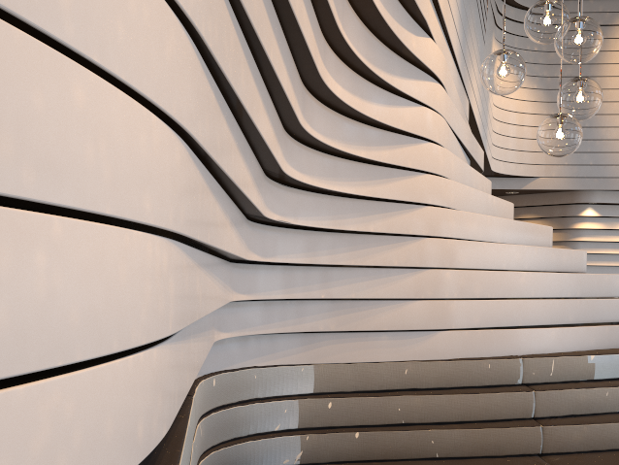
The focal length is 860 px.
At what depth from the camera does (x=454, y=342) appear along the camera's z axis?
16.8 ft

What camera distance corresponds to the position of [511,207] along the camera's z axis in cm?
672

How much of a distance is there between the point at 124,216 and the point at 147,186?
12 cm

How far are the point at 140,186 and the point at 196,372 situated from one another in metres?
1.25

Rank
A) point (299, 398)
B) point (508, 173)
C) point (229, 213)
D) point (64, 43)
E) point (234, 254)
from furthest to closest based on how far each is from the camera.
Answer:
point (508, 173), point (299, 398), point (234, 254), point (229, 213), point (64, 43)

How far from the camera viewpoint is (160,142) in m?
1.34

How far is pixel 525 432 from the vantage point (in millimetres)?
4890

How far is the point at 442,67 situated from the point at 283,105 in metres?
2.28

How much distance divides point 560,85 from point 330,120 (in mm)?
1047

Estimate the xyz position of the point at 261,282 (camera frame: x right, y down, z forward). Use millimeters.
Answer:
(-233, 240, 4134)

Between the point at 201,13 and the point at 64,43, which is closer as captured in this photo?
the point at 64,43

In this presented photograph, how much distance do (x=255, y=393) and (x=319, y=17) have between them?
6.45 ft

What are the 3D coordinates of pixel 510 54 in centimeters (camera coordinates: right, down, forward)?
(74, -65, 328)

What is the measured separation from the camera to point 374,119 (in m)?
4.38

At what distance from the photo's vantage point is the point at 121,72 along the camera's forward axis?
112cm

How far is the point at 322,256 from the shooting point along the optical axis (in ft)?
14.6

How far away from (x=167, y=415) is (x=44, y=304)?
661mm

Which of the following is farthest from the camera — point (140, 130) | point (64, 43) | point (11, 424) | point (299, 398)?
point (299, 398)

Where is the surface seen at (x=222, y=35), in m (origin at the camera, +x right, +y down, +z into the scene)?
(-0.18, -0.41, 1.82)

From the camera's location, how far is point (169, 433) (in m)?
2.43

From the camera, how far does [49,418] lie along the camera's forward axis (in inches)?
35.8

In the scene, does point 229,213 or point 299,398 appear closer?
point 229,213

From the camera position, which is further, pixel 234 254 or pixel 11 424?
pixel 234 254
